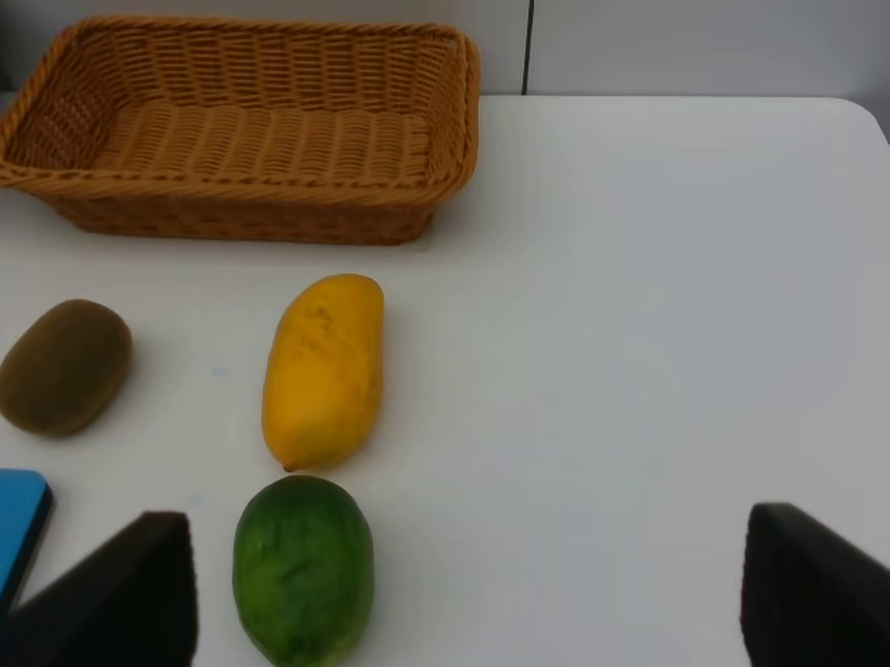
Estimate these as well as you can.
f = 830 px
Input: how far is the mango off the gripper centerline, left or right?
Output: left: 0.061 meters
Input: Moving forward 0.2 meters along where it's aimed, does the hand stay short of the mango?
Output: yes
